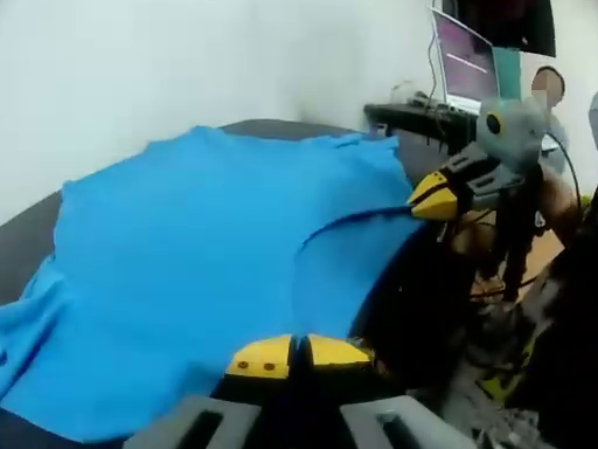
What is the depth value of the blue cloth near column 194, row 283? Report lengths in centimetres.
16.4
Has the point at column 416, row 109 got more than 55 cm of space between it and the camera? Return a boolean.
True
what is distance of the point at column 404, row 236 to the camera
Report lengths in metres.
0.204
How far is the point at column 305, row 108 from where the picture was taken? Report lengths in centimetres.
95.7
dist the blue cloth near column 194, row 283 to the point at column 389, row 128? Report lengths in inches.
52.5
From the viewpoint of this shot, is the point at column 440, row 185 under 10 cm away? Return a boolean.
False
